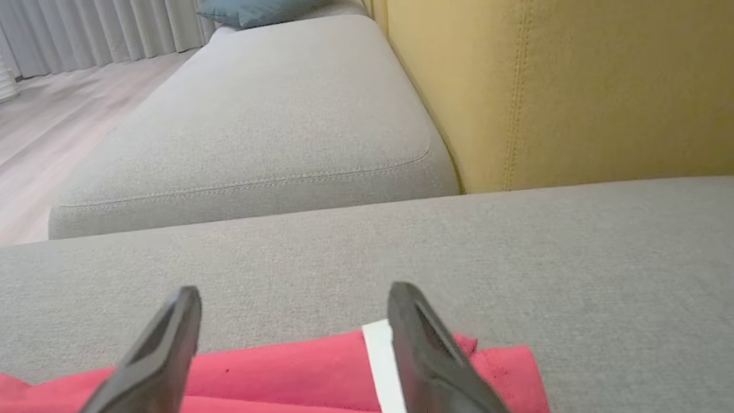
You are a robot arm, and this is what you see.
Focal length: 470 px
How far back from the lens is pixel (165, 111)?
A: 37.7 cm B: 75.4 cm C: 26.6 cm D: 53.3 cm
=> B
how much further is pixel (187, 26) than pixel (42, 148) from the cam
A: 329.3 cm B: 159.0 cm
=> B
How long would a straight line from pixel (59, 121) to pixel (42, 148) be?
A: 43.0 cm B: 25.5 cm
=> A
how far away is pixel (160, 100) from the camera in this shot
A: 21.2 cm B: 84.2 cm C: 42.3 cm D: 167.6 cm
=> B
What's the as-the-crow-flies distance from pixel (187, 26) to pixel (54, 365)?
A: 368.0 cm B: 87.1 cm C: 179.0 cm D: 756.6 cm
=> A
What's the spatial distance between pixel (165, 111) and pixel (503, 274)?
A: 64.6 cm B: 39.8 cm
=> A
